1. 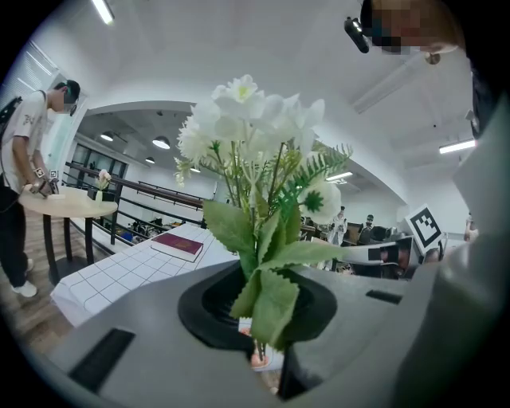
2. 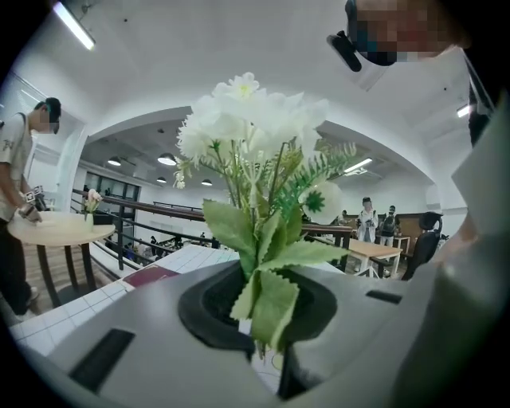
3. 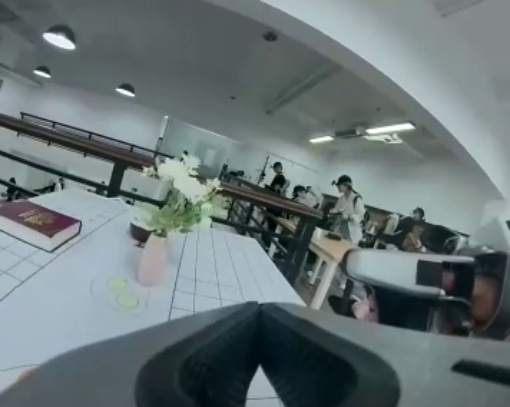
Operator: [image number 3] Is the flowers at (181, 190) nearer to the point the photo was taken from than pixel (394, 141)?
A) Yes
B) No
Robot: A
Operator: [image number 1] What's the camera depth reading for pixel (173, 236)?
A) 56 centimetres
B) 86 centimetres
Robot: A
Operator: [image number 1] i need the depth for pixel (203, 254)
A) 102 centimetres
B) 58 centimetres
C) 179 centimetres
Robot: B
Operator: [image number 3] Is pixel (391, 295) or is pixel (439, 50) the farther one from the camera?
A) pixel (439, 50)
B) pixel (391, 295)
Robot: A
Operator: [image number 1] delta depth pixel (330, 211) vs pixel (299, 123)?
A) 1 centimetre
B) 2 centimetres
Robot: B
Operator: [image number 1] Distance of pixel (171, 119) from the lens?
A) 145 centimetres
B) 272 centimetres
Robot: B
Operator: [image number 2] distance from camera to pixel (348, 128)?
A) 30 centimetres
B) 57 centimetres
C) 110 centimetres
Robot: C
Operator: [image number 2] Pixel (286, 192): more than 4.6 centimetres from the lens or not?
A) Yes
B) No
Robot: A
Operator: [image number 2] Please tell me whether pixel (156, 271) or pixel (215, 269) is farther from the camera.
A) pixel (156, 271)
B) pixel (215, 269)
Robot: A
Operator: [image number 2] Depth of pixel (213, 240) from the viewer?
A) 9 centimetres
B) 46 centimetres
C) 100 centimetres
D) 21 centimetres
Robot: C
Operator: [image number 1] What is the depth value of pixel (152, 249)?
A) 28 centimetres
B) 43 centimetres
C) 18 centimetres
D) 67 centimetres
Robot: B
